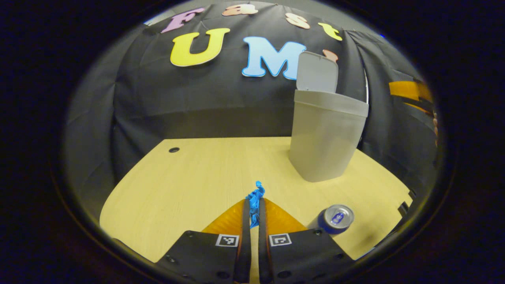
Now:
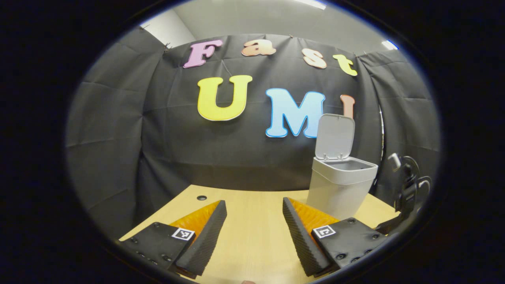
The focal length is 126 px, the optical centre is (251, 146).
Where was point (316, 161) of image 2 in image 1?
[298, 91]
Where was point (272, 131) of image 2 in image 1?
[249, 71]
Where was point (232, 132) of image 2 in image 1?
[205, 75]
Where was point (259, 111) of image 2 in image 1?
[235, 55]
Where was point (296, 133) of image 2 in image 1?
[274, 73]
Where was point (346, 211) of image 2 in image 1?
[340, 148]
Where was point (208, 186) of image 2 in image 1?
[182, 138]
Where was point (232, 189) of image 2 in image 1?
[208, 138]
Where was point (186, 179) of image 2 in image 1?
[158, 134]
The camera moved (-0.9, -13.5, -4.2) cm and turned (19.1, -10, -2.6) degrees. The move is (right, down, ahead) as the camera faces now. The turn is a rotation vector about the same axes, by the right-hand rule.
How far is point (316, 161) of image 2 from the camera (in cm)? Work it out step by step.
Same point in image 1: (298, 91)
Lens distortion: too large to triangulate
Estimated depth ≈ 45.0 cm
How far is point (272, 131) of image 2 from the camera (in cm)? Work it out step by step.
Same point in image 1: (249, 71)
Lens distortion: too large to triangulate
Estimated depth ≈ 71.7 cm
